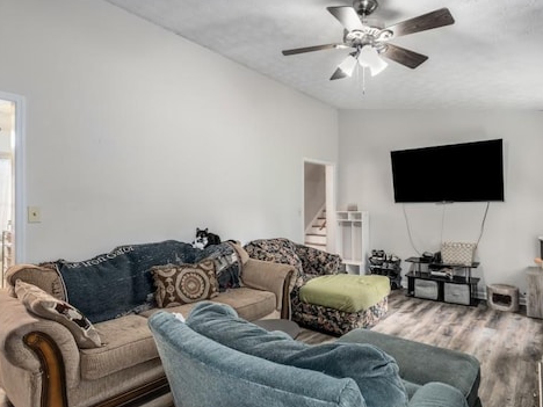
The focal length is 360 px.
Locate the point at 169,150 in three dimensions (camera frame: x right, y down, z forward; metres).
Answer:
(-1.03, -0.54, 3.66)

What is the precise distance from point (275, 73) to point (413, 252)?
3290mm

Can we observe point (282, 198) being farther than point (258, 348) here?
Yes

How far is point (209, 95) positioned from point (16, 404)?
319 cm

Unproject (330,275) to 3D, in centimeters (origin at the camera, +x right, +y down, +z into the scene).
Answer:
(71, 87, 430)

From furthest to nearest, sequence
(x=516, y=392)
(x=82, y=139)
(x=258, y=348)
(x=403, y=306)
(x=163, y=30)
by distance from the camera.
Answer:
(x=403, y=306)
(x=163, y=30)
(x=82, y=139)
(x=516, y=392)
(x=258, y=348)

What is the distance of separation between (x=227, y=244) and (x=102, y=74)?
6.50 feet

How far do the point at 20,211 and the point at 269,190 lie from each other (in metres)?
2.86

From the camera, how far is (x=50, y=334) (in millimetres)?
1932

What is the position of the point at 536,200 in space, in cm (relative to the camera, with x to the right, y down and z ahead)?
(334, -4, 446)

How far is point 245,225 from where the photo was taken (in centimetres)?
448

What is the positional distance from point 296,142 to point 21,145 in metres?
3.45

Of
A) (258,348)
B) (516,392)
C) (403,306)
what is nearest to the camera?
(258,348)

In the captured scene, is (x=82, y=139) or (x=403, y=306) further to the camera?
(x=403, y=306)

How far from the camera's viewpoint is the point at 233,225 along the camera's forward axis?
4.33m

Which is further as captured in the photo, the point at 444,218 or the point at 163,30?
the point at 444,218

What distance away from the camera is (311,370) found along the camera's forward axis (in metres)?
0.88

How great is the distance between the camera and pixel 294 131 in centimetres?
523

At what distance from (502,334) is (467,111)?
294 centimetres

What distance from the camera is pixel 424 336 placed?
3.47 metres

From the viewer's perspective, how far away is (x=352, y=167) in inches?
236

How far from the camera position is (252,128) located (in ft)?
15.1

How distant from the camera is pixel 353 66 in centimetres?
290
